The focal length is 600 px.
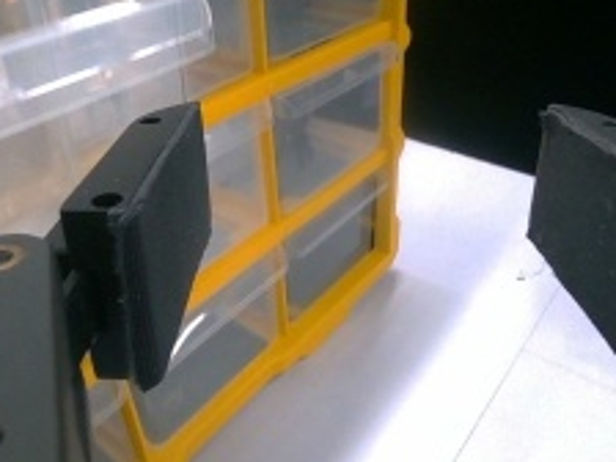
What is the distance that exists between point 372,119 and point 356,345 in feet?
0.542

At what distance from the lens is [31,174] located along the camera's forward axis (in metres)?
0.224

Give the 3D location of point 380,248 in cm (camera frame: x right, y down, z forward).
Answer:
(6.1, 1.4, 49.2)

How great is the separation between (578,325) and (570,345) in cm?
2.5

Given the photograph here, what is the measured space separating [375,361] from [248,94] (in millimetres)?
221

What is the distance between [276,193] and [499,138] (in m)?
0.940

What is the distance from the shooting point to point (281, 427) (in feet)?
1.271

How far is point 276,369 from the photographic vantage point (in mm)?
408

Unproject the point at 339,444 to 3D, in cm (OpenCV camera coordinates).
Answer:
(2.0, 13.2, 37.6)

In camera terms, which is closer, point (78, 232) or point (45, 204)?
point (78, 232)

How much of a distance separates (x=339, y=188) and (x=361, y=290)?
0.101 m

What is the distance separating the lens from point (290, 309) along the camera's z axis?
0.413 meters

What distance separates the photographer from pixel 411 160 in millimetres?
671

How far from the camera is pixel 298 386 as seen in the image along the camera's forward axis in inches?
16.30

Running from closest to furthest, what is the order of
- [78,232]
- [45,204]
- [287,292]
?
1. [78,232]
2. [45,204]
3. [287,292]

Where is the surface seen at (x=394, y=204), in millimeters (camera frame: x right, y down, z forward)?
(68, -21, 466)

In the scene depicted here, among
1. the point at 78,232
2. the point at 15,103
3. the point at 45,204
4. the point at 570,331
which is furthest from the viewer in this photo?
the point at 570,331

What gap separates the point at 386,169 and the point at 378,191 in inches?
0.72

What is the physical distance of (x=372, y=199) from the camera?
0.464 metres

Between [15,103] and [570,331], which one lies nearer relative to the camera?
[15,103]

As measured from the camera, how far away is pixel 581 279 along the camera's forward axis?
0.102 metres

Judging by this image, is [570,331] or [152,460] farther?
[570,331]

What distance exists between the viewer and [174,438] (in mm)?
353
